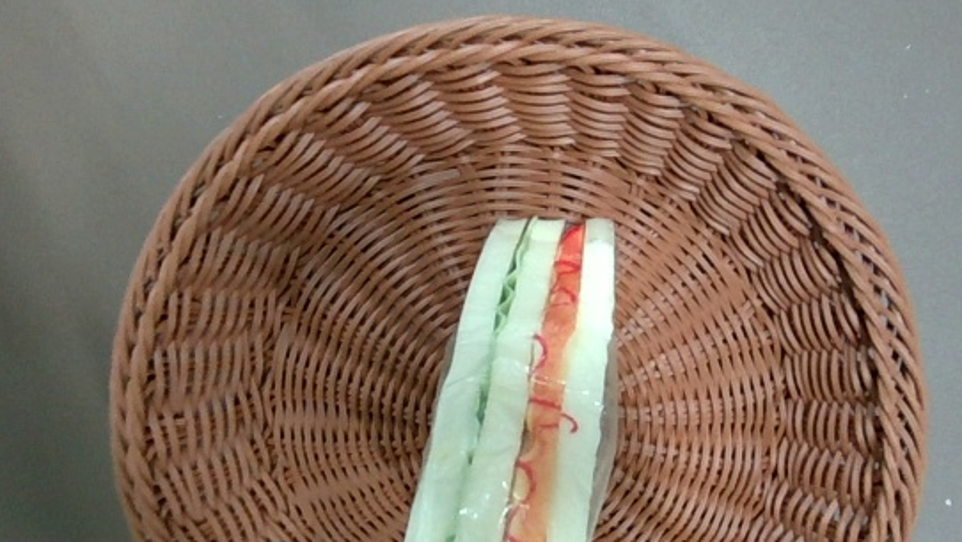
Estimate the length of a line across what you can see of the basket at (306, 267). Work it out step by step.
True size: about 28.8 cm
Edge pixels: (112, 383), (922, 383)
Size in pixels = 922 - 112 = 810 px
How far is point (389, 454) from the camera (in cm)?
29.1
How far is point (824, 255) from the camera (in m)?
0.24
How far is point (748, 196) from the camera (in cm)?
25.0
